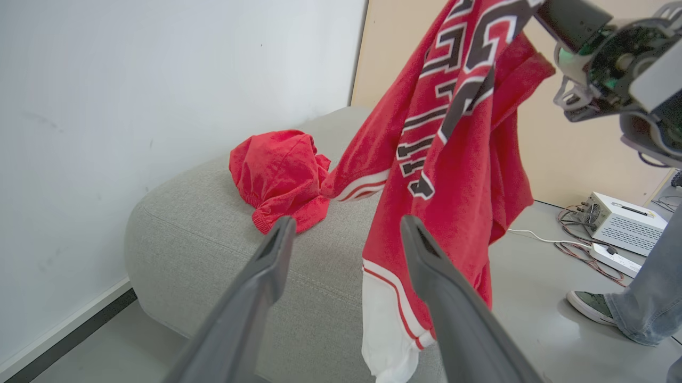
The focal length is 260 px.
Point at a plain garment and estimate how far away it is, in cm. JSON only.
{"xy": [279, 175], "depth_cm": 35.7}
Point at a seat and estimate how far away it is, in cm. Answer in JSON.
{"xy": [213, 240], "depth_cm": 36.8}
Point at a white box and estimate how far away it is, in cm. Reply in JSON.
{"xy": [623, 223], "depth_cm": 108.2}
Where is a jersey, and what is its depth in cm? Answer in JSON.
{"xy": [453, 160], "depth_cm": 17.4}
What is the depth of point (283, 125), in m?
0.977
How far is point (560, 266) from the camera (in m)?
0.976
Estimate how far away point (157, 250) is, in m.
0.380
